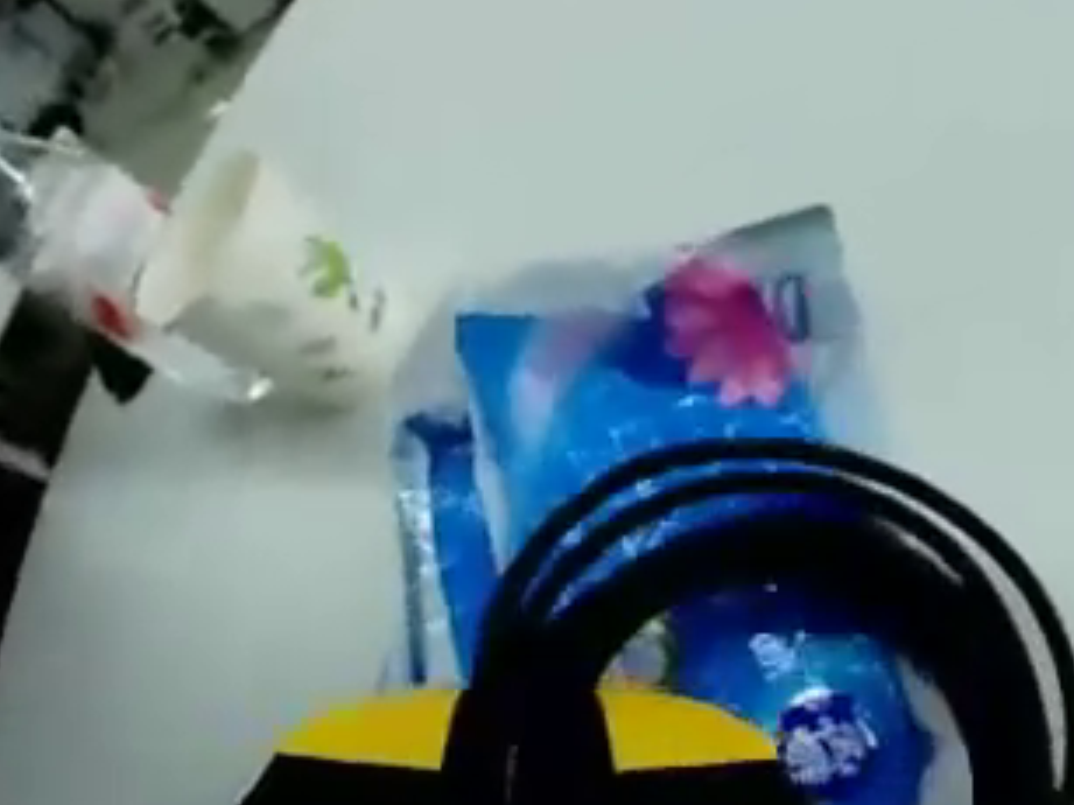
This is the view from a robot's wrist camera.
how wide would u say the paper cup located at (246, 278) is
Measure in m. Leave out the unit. 0.055
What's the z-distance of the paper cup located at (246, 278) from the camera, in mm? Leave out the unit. 220
